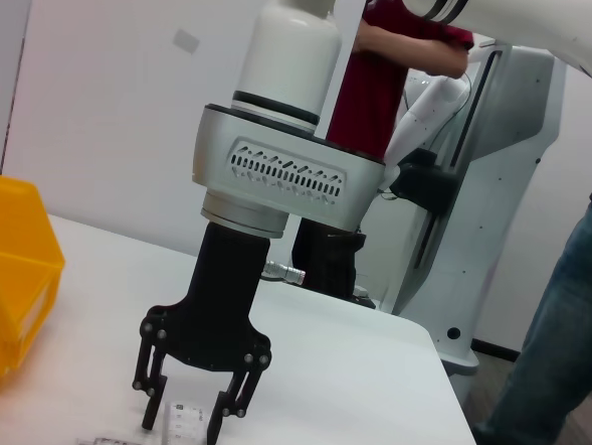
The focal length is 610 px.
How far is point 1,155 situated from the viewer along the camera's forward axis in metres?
0.801

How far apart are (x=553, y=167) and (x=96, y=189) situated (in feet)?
8.443

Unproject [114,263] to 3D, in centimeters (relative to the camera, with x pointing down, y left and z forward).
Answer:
(4.8, 21.2, 71.0)

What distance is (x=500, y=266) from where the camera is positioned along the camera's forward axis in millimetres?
3041

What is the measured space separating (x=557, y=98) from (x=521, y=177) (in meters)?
0.262

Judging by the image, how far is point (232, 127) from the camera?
1.156ft

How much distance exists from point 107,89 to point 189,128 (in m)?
0.115

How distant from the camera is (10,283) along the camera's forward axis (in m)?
0.495

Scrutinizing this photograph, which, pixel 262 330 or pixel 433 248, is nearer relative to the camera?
pixel 262 330

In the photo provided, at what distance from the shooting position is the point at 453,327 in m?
2.118

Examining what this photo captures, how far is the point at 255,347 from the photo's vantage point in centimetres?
40.1

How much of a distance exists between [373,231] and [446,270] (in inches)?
13.74

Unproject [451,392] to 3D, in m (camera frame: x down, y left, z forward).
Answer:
(0.174, -0.160, 0.635)

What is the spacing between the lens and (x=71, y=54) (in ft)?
2.548

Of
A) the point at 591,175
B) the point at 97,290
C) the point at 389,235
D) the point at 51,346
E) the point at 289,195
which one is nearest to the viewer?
the point at 289,195

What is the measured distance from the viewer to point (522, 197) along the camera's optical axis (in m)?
2.008

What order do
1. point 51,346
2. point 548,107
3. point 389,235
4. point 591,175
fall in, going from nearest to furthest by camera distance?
point 51,346
point 548,107
point 389,235
point 591,175

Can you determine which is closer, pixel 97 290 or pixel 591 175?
pixel 97 290

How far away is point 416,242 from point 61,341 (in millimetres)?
1702

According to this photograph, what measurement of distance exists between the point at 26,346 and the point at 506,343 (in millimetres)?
3053

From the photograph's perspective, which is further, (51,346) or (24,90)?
(24,90)

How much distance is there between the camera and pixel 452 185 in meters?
1.993

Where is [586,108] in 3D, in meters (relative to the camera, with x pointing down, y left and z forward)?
(-0.518, -1.317, 2.849)
